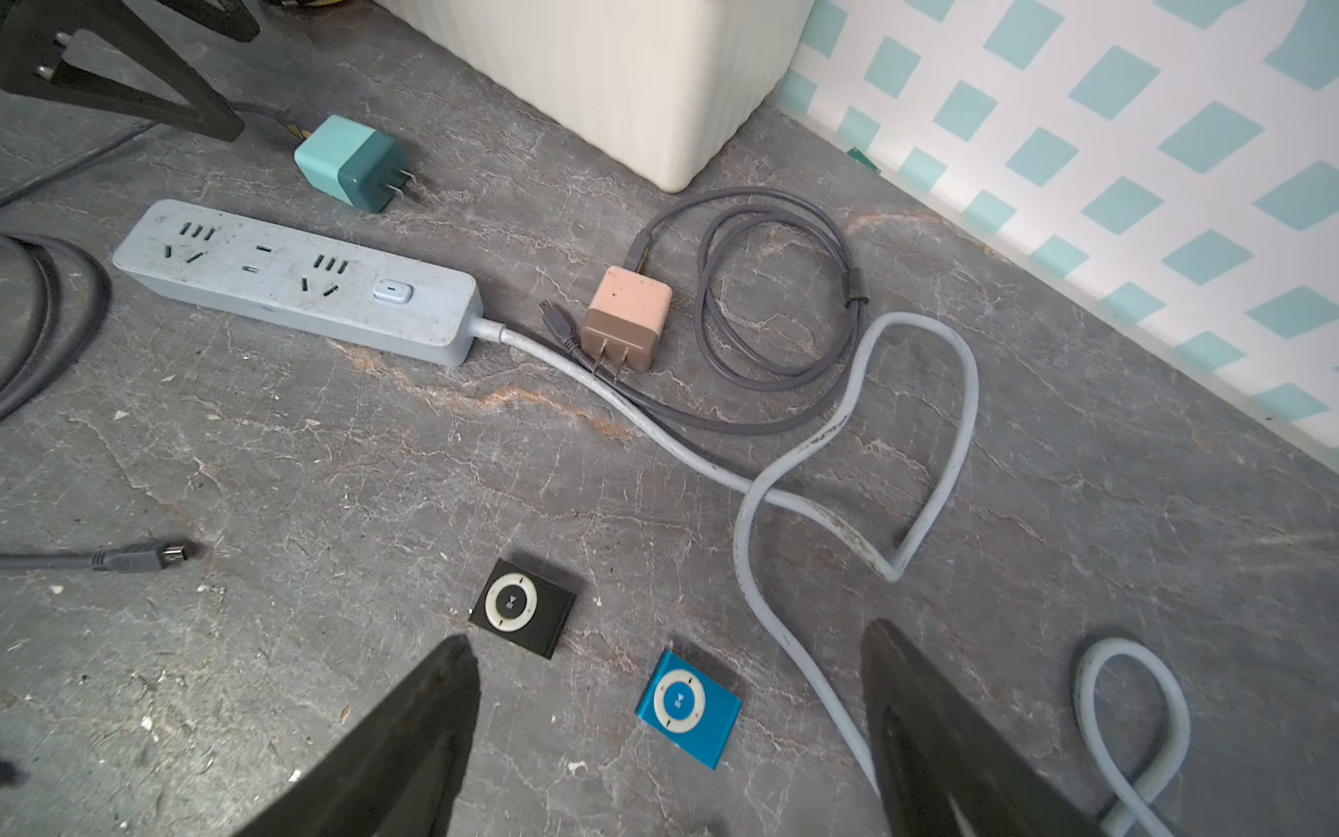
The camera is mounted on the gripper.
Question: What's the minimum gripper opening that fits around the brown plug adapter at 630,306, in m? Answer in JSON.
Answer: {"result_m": 0.041}

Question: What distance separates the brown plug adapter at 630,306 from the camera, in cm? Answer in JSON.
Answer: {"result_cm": 25.9}

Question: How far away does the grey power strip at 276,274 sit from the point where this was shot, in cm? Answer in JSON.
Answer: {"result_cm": 24.0}

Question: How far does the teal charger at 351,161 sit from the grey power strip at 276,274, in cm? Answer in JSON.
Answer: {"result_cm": 7.8}

